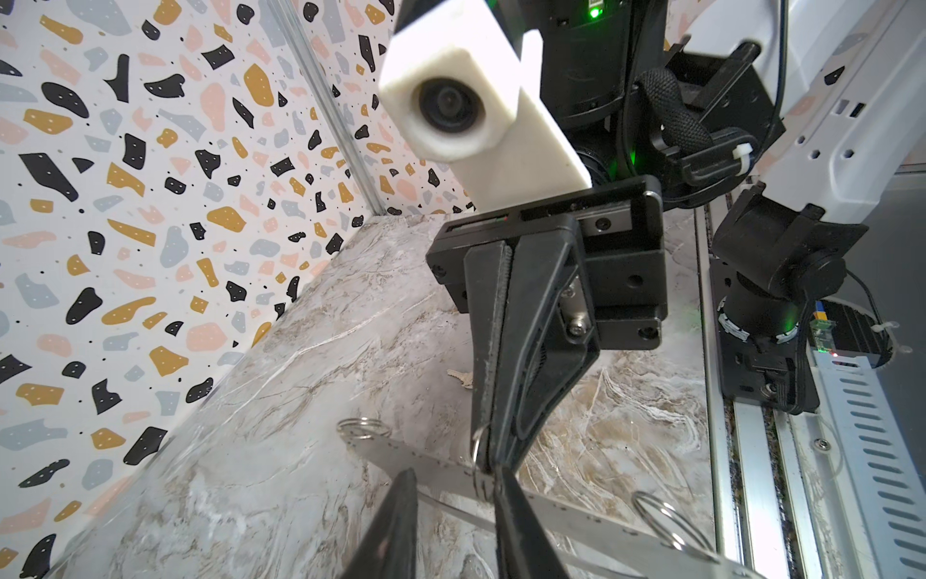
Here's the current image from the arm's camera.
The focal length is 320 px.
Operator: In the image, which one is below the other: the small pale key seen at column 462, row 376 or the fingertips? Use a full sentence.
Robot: In the image, the fingertips are below the small pale key seen at column 462, row 376.
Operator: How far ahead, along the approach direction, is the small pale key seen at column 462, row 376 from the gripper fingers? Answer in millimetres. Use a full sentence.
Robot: Looking down the gripper's axis, the fingertips are behind the small pale key seen at column 462, row 376 by 287 mm.
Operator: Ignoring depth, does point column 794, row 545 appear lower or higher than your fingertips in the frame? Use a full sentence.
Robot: In the frame, point column 794, row 545 appears lower than the fingertips.
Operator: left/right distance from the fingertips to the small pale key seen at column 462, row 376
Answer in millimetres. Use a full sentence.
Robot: The off-center distance of the small pale key seen at column 462, row 376 from the gripper centerline is 7 mm to the right.
